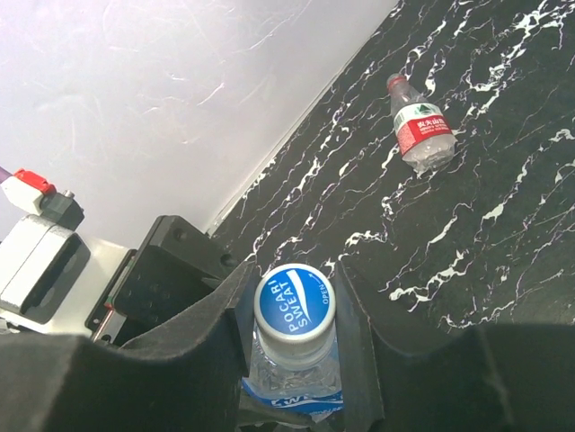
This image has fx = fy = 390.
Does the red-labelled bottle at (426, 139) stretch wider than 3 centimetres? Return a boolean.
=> true
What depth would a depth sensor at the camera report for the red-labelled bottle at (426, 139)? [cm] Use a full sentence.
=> The image puts the red-labelled bottle at (426, 139) at a depth of 52.4 centimetres.
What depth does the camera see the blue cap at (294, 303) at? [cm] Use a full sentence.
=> In camera coordinates, the blue cap at (294, 303) has a depth of 13.5 centimetres.
